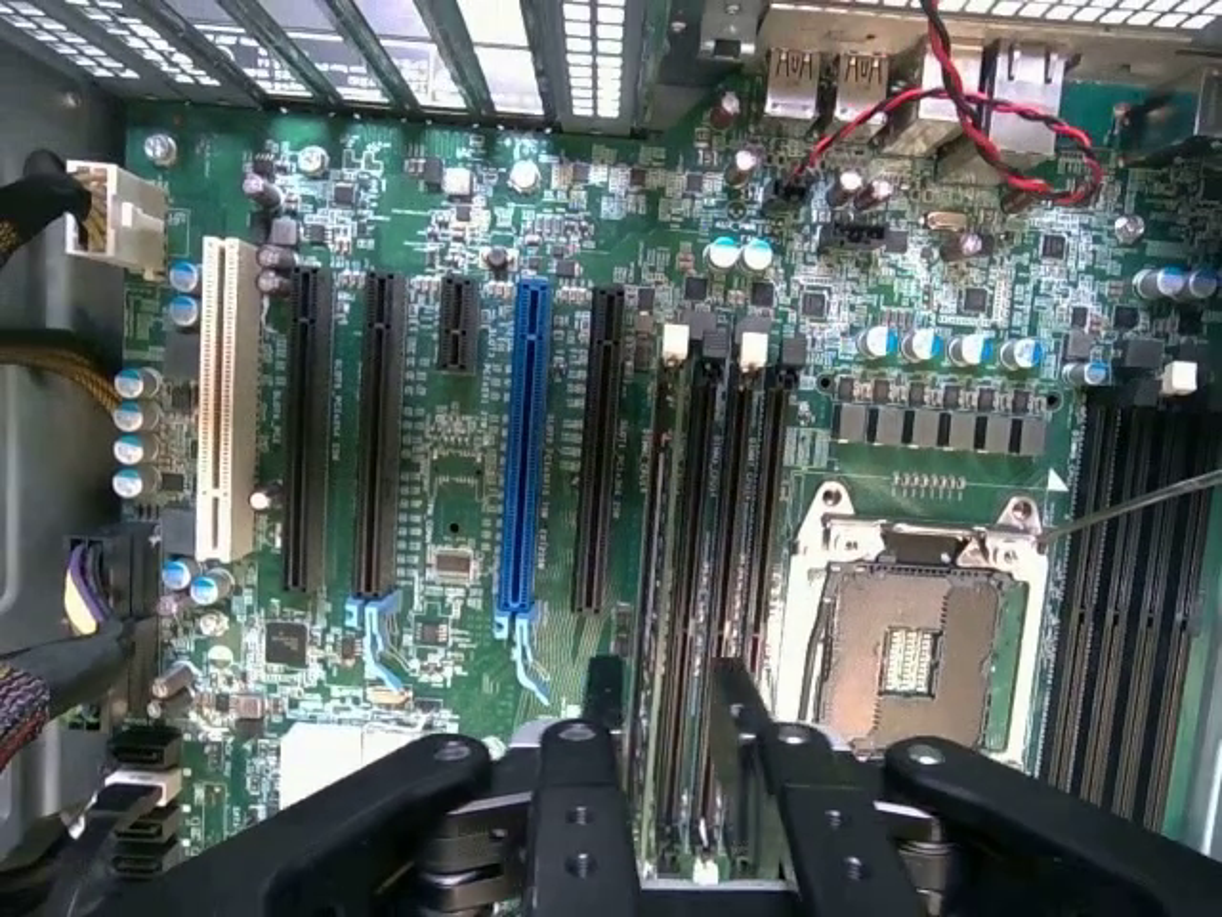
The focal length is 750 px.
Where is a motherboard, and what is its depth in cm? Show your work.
Position in the image: (516, 409)
Opposite edges: (119, 474), (1077, 479)
Apparent size = sqrt((1077 - 119)**2 + (479 - 474)**2) = 958 px
Physical size ~ 27.2 cm
Distance = focal length * physical size / apparent size = 750 * 27.2 / 958 = 21.3 cm
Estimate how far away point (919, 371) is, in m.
0.214
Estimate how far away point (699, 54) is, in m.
0.182
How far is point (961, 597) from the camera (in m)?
0.219
